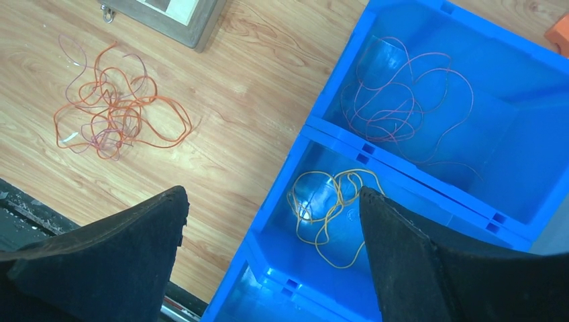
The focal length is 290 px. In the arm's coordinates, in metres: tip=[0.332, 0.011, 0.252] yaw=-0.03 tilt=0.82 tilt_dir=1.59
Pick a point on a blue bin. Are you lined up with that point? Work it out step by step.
Blue bin: pixel (504, 147)
Where the gripper would land if lowered straight down: (288, 165)
Gap right in the picture ≈ 0.260 m
Gap up in the picture ≈ 0.017 m
Picture right, in the arm's axes = (cos(yaw), sin(yaw)) = (cos(-0.03), sin(-0.03)) = (1.000, -0.030)
Picture up, in the arm's axes = (-sin(yaw), cos(yaw)) = (0.030, 1.000)
Move = gap right * picture right + gap up * picture up = 0.260 * (1.000, -0.030) + 0.017 * (0.030, 1.000) = (0.261, 0.009) m
New position = tip + move = (0.332, 0.011) + (0.261, 0.009) = (0.593, 0.020) m
Distance to move = sqrt(0.261^2 + 0.009^2) = 0.261 m
Lined up (within 0.02 m)? 0.261 >= 0.02, so no
